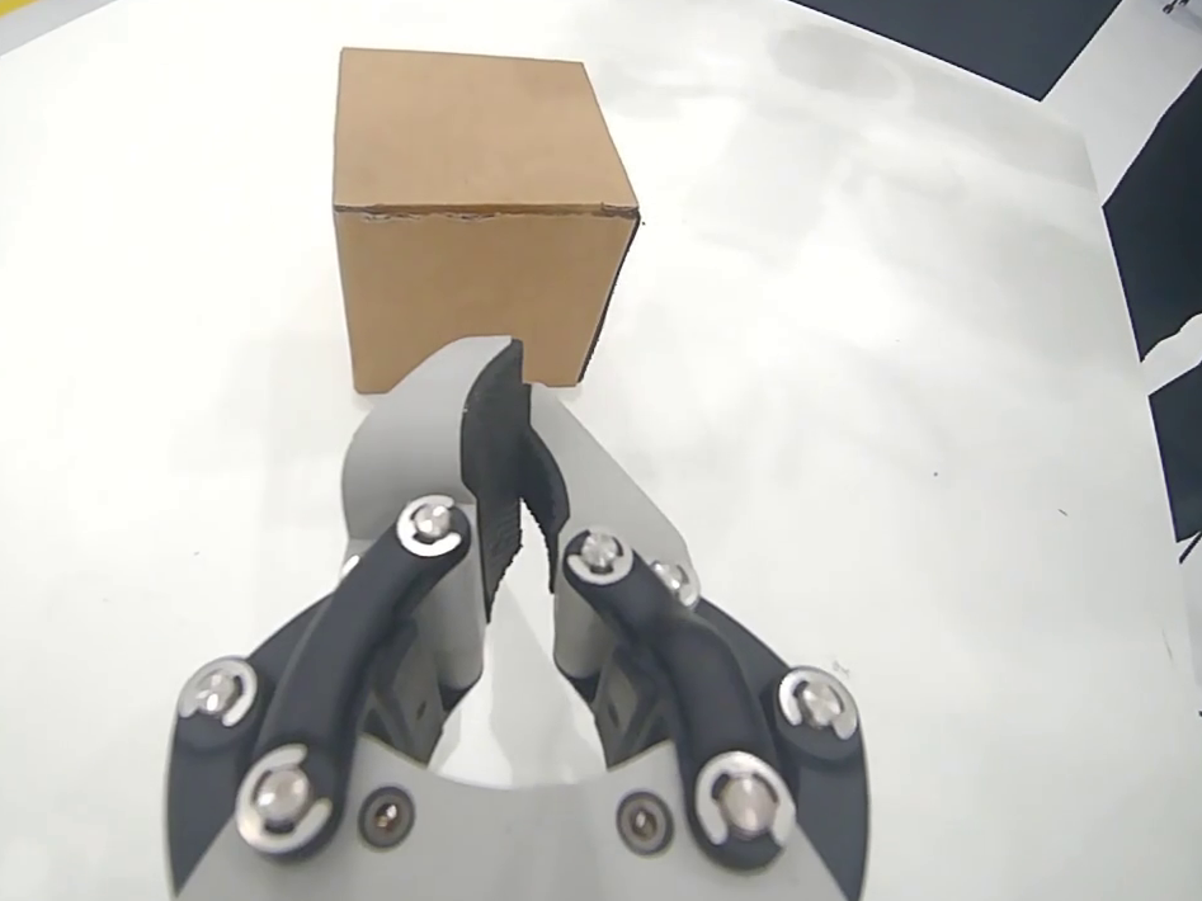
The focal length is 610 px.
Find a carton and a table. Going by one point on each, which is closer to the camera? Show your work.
Carton: pixel (468, 229), depth ≈ 16.1 cm
Table: pixel (39, 353), depth ≈ 20.9 cm
Comparison: 16.1 < 20.9
Closer to the camera: carton
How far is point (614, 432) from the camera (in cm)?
22.1
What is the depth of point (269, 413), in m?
0.207
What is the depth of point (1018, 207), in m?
0.348
